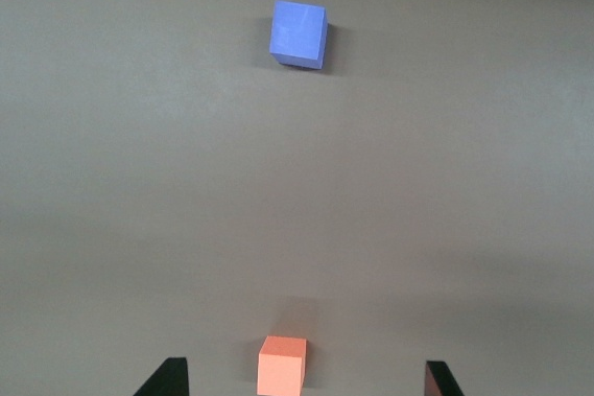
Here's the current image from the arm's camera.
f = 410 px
[request] Were the photo printed and hung upside down on a wall, which of the orange block @ (282,363) or the blue block @ (300,23) would be seen nearer the floor?
[reply] the blue block
[request] Once the picture is rotated 180 degrees, which would have the larger top-origin y pixel value, the orange block @ (282,363) or the blue block @ (300,23)?
[reply] the blue block
